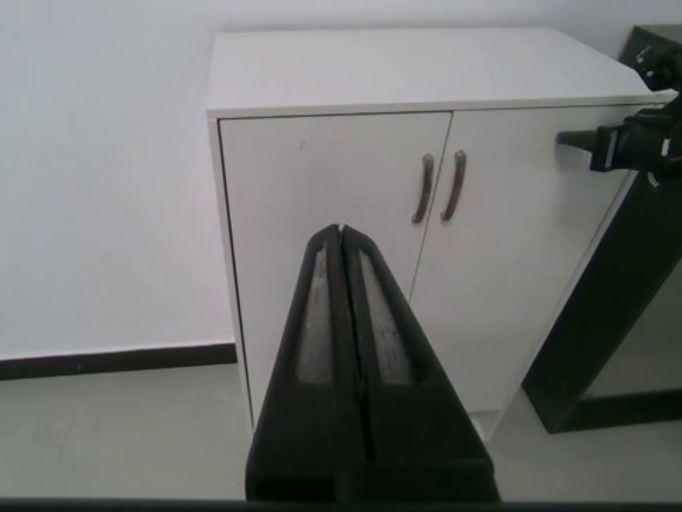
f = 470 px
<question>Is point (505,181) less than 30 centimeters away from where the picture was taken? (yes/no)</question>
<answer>No.</answer>
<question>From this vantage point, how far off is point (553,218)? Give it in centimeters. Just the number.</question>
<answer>61</answer>
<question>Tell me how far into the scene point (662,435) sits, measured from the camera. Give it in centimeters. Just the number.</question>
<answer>109</answer>
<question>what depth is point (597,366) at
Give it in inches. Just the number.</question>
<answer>34</answer>
